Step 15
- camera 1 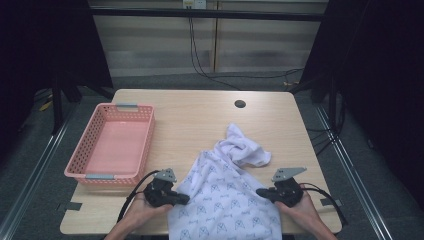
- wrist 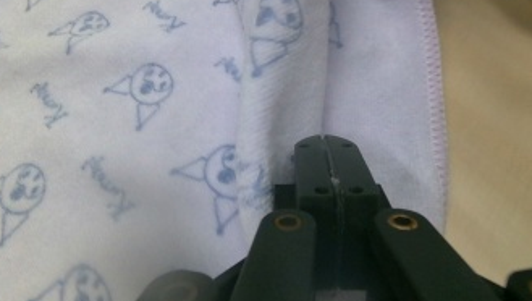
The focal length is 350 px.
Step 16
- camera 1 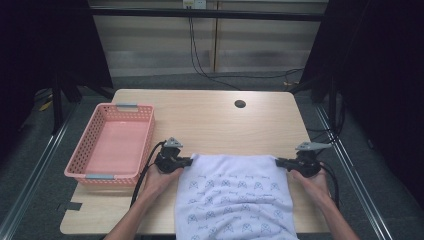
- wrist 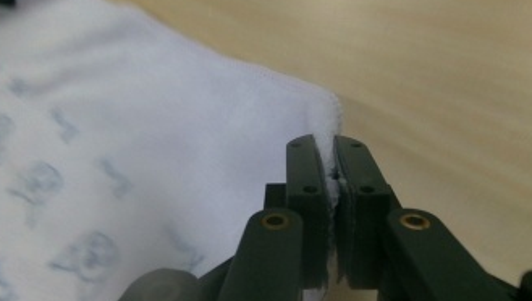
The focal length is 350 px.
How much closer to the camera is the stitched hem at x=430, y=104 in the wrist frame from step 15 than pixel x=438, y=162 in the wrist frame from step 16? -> 2cm.
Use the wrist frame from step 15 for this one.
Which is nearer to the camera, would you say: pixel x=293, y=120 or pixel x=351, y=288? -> Pixel x=351, y=288.
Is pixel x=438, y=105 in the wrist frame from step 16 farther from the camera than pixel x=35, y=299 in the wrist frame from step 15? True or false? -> True.
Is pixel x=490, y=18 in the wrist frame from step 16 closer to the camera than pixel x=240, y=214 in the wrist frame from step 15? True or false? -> False.
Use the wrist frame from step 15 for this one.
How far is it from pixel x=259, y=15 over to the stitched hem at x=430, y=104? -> 6cm.
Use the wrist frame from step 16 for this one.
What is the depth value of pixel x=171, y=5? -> 22cm.
